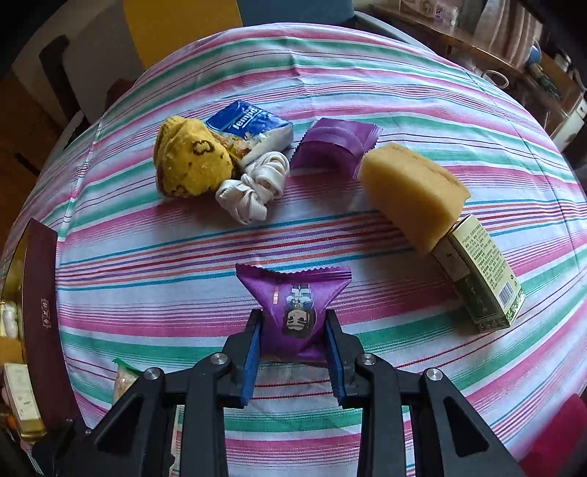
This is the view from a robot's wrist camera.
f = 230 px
In this image, the depth of the point at x=271, y=325 is roughly 0.098 metres.
The point at x=271, y=325 and the point at x=219, y=124 are 0.162 metres apart.
In camera coordinates, the point at x=219, y=124 has a depth of 0.159 metres.
From the lens, the point at x=478, y=282 is about 0.094 metres away.
